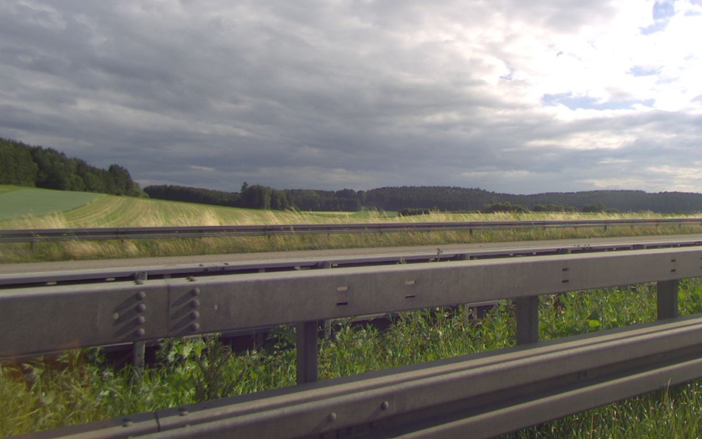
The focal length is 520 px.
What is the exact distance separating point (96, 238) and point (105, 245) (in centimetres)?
37

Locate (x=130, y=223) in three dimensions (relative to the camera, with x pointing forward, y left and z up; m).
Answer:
(15.75, 6.39, -0.08)

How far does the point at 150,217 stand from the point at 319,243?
5.05 m

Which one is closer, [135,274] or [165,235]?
[135,274]

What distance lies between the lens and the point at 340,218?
19274 mm

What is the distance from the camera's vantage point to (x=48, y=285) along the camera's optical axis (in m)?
9.35

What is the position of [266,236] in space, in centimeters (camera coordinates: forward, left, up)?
(1622, 255, -48)

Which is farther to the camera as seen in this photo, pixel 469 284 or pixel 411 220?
pixel 411 220

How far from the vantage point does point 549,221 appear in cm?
2153

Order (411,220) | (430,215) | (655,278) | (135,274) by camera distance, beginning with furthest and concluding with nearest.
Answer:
(430,215) > (411,220) > (135,274) > (655,278)

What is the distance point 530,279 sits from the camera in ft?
32.9

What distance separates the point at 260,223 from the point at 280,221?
2.09ft

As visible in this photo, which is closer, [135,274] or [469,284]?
[469,284]

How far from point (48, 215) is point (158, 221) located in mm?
2702

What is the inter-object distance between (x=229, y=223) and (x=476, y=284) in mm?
8537

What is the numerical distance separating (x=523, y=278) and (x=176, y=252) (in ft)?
30.1

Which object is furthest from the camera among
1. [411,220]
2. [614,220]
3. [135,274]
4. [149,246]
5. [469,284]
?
[614,220]

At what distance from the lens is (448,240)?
18105 millimetres

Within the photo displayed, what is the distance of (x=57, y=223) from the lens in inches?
571

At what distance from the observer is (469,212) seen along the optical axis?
21896 mm

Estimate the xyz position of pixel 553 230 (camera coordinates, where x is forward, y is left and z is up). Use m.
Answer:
(21.36, -8.60, -0.45)

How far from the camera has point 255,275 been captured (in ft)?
34.7

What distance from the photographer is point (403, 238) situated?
18.0m
